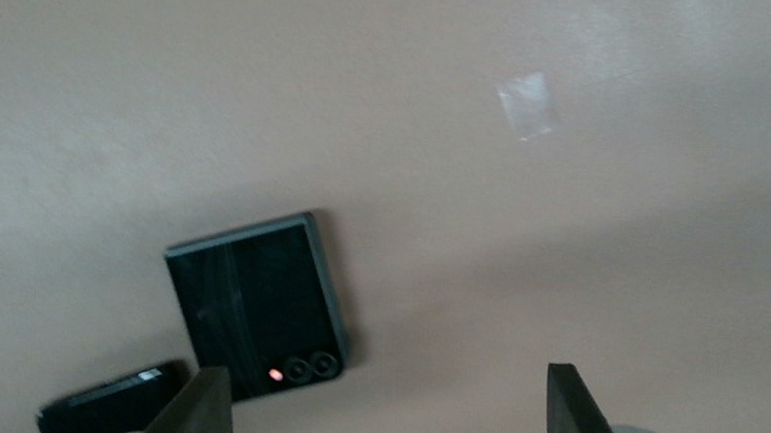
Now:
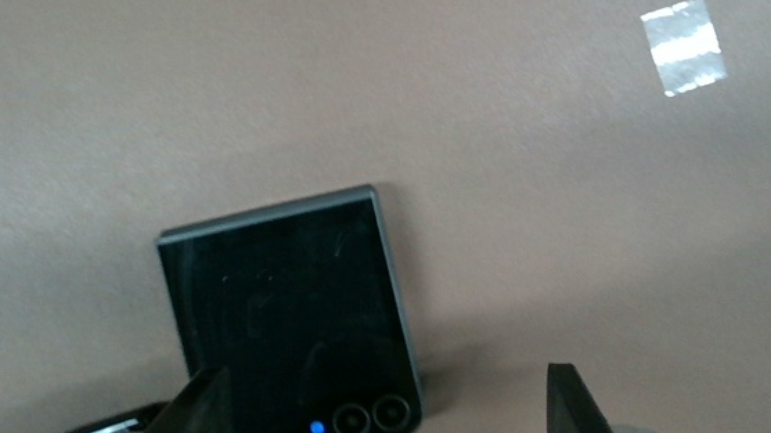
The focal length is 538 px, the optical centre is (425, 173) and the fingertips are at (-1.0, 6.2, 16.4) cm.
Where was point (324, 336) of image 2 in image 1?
[276, 314]
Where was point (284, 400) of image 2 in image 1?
[252, 357]
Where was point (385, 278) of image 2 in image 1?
[315, 277]
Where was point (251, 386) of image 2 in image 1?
[231, 348]
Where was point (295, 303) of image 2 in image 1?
[257, 293]
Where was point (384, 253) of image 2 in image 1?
[314, 260]
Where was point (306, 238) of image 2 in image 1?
[262, 250]
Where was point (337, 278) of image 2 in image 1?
[283, 276]
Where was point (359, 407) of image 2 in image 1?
[301, 360]
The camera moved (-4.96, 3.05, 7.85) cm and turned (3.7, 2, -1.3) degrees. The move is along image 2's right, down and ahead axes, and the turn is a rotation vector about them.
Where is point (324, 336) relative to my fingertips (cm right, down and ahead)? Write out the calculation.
Same point in image 1: (276, 314)
Lens distortion: small
Corrected for the turn = (276, 314) rotated by (-3.7, -2, 1.3) degrees = (249, 350)
Shift in x = 249 - 324 = -75 px
Pixels from centre = 249 - 425 = -176 px
Depth = (focal length × move right - pixels from centre × move ahead) / shift = (538 × (-4.96) - (-176) × 7.85) / (-75) = (-2668.48 - (-1381.6)) / (-75) = -1286.88 / (-75) = 17.2 cm
Right of the camera = (x - centre x) × depth / focal length = (324 - 425) × 17.2 / 538 = -3.2 cm
Down from the camera = (y - centre y) × depth / focal length = (336 - 173) × 17.2 / 538 = 5.2 cm
Offset = (right, down, depth) - fingertips = (-3.2, 5.2, 17.2) - (-1.0, 6.2, 16.4) = (-2.2, -1.0, 0.8) cm
Between the fingers? maybe
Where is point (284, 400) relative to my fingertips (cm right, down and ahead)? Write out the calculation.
Same point in image 1: (252, 357)
Lens distortion: small
Corrected for the turn = (252, 357) rotated by (-3.7, -2, 1.3) degrees = (222, 395)
Shift in x = 222 - 284 = -62 px
Pixels from centre = 222 - 425 = -203 px
Depth = (focal length × move right - pixels from centre × move ahead) / shift = (538 × (-4.96) - (-203) × 7.85) / (-62) = (-2668.48 - (-1593.55)) / (-62) = -1074.93 / (-62) = 17.3 cm
Right of the camera = (x - centre x) × depth / focal length = (284 - 425) × 17.3 / 538 = -4.5 cm
Down from the camera = (y - centre y) × depth / focal length = (400 - 173) × 17.3 / 538 = 7.3 cm
Offset = (right, down, depth) - fingertips = (-4.5, 7.3, 17.3) - (-1.0, 6.2, 16.4) = (-3.5, 1.1, 0.9) cm
Between the fingers? maybe
